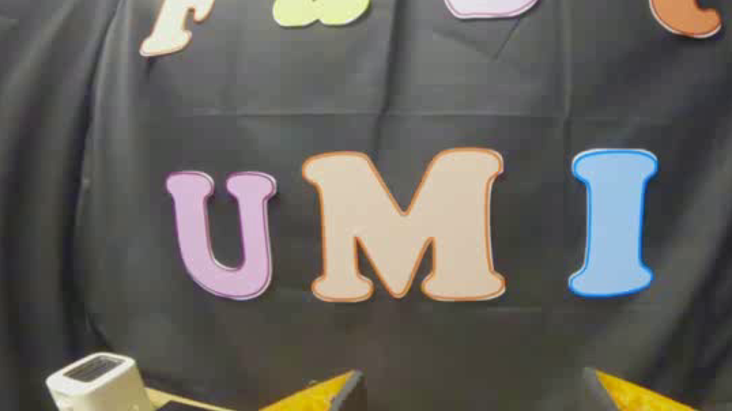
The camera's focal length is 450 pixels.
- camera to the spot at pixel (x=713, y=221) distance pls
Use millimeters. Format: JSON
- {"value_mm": 630}
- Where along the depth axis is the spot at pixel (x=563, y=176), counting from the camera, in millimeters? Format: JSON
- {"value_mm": 715}
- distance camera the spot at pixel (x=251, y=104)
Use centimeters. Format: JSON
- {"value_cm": 88.9}
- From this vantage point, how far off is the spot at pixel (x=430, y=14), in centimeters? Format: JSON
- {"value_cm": 77.3}
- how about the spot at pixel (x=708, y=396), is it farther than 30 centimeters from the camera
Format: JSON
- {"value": true}
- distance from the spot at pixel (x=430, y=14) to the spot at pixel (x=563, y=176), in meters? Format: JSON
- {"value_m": 0.433}
